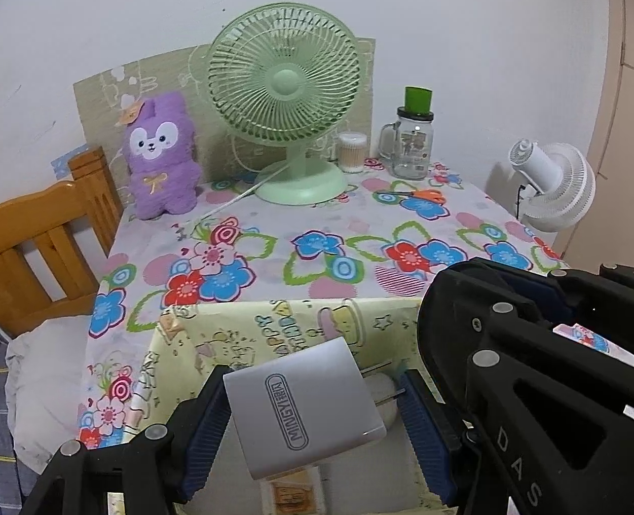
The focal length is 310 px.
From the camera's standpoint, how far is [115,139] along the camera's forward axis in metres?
0.476

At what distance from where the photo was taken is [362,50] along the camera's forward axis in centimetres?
53.8

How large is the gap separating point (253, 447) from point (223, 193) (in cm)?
53.1

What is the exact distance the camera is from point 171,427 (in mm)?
72

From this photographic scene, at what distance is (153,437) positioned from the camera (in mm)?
65

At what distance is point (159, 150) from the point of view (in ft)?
1.476

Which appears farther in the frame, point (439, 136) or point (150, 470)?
point (439, 136)

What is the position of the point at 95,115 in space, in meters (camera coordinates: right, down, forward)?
(-0.411, -0.281, 0.432)

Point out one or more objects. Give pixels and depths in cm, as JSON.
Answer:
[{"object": "white plug-in charger", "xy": [304, 406], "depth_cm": 8.9}, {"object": "yellow cartoon-print fabric bin", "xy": [190, 337], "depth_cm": 22.0}]

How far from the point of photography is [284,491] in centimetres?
16.6

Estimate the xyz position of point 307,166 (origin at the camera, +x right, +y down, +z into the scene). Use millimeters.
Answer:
(-17, -178, 587)

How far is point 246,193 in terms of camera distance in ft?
1.758

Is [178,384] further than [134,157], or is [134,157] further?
[134,157]

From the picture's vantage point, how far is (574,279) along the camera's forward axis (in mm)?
90

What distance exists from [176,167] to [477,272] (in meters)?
0.491

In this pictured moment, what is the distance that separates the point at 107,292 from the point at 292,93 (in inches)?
14.21

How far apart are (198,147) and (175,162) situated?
0.344ft

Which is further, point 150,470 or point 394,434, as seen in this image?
point 394,434
